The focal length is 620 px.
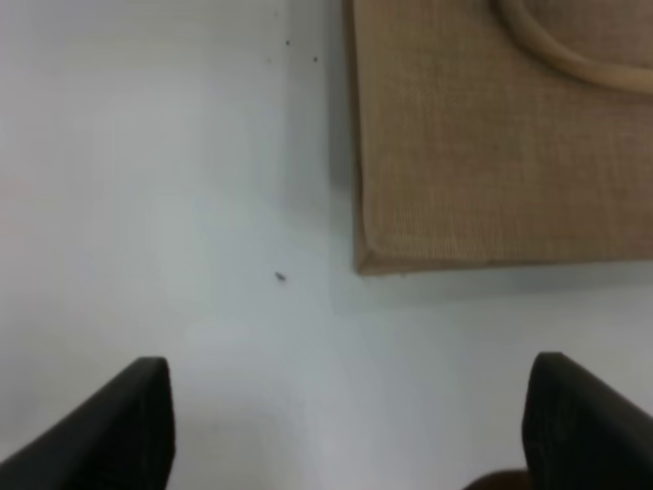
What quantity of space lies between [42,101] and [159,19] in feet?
0.328

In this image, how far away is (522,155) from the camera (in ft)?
1.249

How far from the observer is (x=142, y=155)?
0.422 meters

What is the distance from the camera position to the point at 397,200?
1.141 ft

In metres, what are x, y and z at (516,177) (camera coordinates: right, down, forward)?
(0.114, -0.039, 0.375)

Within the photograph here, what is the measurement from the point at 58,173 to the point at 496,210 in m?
0.284

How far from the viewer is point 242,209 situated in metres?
0.413

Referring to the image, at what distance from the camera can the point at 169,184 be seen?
0.417 meters

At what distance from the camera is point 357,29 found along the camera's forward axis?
381mm

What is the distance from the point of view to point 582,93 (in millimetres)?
401

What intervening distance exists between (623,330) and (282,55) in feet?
0.962

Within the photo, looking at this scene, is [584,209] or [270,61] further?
[270,61]

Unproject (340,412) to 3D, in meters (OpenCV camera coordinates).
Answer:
(0.008, 0.105, 0.381)

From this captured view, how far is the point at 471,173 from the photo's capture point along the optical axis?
36.9 centimetres

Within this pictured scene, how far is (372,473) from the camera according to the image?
0.373 m

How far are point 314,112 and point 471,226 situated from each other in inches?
5.66

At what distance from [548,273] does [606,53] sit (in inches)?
5.97

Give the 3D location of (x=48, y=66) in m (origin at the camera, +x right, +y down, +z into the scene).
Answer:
(-0.195, -0.122, 0.439)

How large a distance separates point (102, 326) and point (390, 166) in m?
0.205
